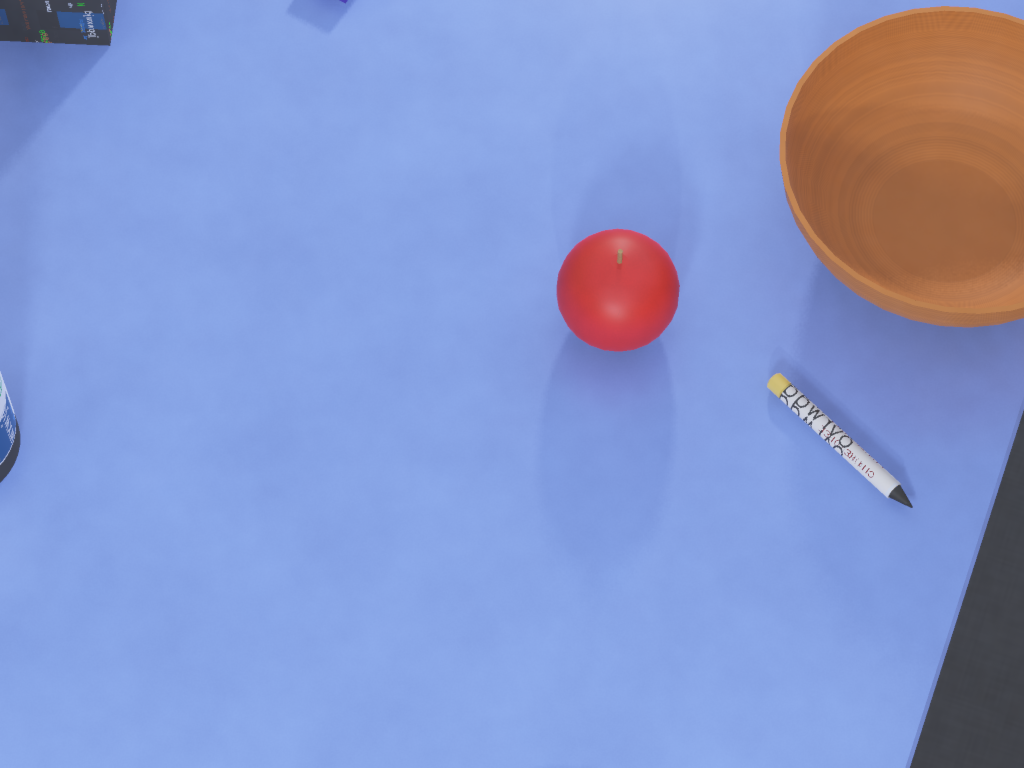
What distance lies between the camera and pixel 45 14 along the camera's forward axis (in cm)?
152.3

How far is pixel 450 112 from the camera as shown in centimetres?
152.6

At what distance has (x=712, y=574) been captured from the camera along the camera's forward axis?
1399 mm

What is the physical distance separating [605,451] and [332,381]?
145mm

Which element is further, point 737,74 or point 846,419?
point 737,74

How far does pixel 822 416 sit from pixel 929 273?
0.346 feet

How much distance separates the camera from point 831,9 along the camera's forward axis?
1556 millimetres

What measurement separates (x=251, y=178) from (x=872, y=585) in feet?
1.293

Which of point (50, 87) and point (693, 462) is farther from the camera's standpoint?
point (50, 87)

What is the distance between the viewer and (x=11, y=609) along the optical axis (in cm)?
139.1

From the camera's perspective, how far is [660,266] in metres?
1.421

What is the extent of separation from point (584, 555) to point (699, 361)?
0.124 m

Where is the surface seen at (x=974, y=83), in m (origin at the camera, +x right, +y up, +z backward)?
(0.245, 0.159, -1.501)

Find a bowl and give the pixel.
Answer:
(916, 164)

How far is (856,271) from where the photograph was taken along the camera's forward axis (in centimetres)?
146.0

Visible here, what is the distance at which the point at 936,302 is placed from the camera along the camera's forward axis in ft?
4.790

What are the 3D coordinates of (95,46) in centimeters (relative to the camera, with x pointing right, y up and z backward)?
(-22.7, 18.4, -154.6)
